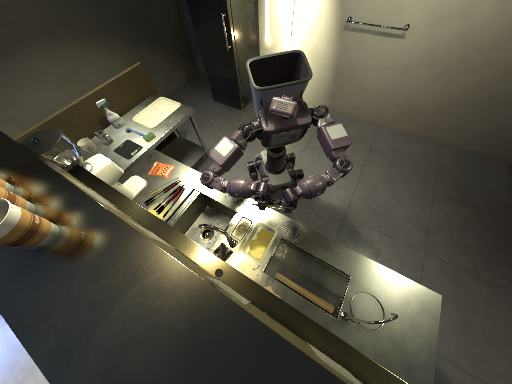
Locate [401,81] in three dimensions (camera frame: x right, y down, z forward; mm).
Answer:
(1756, -1333, 2174)

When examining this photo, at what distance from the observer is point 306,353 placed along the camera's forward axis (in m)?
0.309

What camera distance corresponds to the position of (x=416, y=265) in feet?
5.759

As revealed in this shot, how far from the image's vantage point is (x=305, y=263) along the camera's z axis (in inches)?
42.84

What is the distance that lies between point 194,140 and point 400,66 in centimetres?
278.3

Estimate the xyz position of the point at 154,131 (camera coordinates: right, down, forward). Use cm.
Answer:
(-97.8, -58.3, 173.5)

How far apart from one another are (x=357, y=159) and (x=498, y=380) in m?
2.185

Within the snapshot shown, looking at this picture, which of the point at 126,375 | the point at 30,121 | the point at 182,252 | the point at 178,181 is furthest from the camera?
the point at 30,121

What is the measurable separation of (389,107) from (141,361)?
3270 millimetres

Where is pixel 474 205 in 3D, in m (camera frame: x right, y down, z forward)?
(2.453, 0.152, 2.022)

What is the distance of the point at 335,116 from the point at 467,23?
143.6cm

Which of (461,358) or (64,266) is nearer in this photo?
(64,266)

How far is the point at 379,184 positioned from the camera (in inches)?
87.40

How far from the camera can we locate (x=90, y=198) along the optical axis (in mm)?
482

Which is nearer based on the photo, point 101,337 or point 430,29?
point 101,337

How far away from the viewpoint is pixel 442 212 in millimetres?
2002

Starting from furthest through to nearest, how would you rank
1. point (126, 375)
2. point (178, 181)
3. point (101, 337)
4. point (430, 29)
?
point (430, 29), point (178, 181), point (101, 337), point (126, 375)

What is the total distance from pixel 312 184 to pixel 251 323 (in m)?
0.737

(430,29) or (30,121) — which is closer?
(430,29)

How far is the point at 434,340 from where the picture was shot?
2.868ft

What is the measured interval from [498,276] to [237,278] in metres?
2.601

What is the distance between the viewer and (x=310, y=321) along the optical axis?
0.527 m

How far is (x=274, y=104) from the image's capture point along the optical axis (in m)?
0.974
